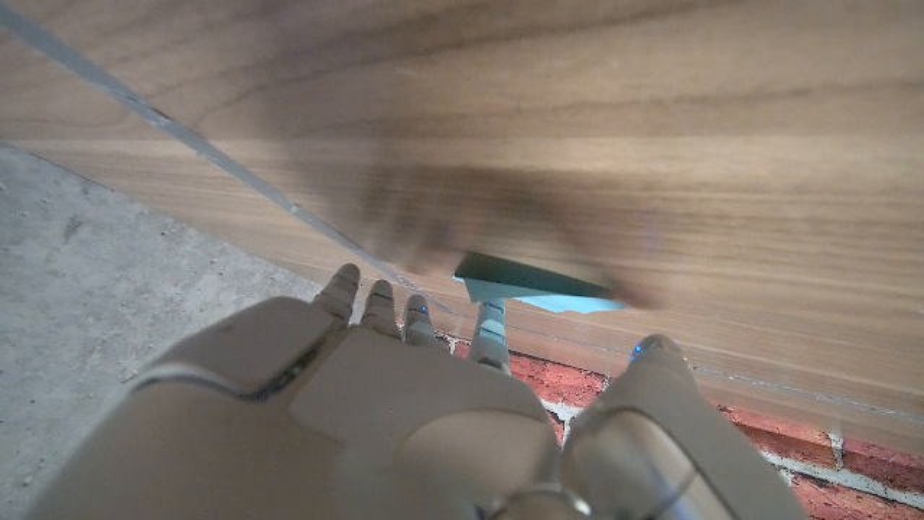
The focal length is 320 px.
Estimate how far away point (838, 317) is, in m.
0.111
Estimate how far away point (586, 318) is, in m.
0.210
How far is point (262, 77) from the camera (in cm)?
7.9
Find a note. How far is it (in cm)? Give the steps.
Pixel: (534, 283)
Endpoints: (454, 273), (624, 307)
Apparent span = √((624 - 454)² + (307 - 273)²) = 173 px
True span ≈ 9.5 cm
Distance from the camera = focal length × true span / apparent span = 320 × 9.5 / 173 = 17.6 cm
